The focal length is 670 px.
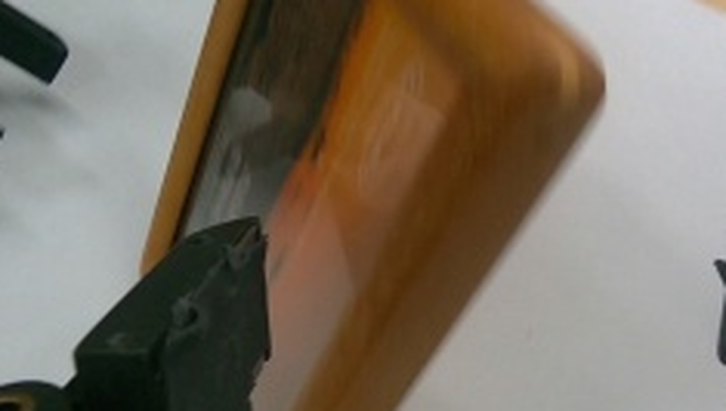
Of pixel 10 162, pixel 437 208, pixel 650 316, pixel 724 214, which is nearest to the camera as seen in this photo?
pixel 437 208

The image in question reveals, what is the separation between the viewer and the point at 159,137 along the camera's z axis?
1.079 ft

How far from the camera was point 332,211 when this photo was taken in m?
0.16

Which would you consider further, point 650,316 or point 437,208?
point 650,316

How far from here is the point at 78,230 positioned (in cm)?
29.2

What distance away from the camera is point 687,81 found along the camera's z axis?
352mm

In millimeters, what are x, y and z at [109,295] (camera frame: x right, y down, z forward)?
(-96, 35, 269)

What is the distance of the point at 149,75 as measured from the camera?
0.36m

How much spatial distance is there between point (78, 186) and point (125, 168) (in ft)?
0.07

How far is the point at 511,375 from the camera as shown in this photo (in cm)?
23.7

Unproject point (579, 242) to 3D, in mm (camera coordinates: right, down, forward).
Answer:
(92, 16, 278)

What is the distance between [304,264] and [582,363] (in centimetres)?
12.5

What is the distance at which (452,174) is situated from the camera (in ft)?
0.41

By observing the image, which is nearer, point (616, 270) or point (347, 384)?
point (347, 384)

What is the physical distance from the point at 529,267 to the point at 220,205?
0.416 ft

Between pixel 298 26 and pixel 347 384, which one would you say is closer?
pixel 347 384

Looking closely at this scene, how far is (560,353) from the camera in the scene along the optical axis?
24.2 cm

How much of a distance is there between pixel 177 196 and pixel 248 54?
6.1cm

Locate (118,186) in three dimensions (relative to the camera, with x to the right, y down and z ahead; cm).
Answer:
(-10.6, -0.8, 30.8)

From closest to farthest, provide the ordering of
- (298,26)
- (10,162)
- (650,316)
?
(298,26), (650,316), (10,162)

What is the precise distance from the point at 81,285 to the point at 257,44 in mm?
132

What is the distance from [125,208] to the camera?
299 mm

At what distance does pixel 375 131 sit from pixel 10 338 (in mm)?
181
